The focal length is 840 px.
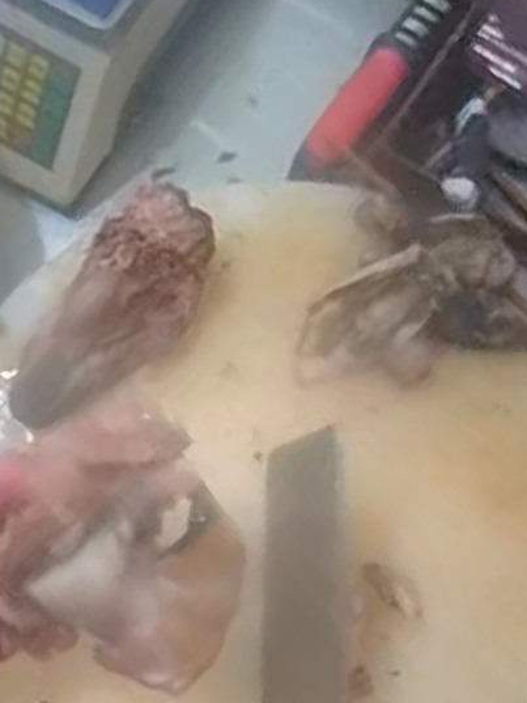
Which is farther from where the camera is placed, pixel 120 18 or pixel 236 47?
pixel 236 47

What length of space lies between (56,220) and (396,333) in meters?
0.264

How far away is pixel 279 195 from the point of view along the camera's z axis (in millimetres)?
576

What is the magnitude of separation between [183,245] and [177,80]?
0.225m

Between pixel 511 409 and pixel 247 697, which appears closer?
pixel 247 697

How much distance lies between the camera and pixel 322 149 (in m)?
0.610

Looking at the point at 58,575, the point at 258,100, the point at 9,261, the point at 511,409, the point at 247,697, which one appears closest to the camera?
the point at 58,575

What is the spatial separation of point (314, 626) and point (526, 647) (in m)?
0.125

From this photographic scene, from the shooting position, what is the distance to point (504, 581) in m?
0.499

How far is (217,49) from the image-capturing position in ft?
2.248

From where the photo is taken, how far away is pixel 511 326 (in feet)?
1.743

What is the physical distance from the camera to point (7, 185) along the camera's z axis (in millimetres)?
621

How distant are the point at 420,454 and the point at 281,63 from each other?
349mm

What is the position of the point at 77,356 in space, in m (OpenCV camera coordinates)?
(-0.112, 0.004, 0.503)

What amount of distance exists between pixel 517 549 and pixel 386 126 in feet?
0.980

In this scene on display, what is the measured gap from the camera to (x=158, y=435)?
380 mm

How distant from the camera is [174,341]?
1.760ft

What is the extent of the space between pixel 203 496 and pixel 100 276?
18.2cm

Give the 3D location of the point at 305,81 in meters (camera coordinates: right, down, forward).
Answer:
(0.033, -0.212, 0.689)

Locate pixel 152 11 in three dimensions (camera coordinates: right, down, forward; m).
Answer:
(-0.076, -0.228, 0.587)

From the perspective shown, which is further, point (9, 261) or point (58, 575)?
point (9, 261)

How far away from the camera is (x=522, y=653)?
483mm

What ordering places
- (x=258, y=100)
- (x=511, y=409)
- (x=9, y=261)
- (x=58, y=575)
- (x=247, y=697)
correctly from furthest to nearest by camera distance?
(x=258, y=100)
(x=9, y=261)
(x=511, y=409)
(x=247, y=697)
(x=58, y=575)
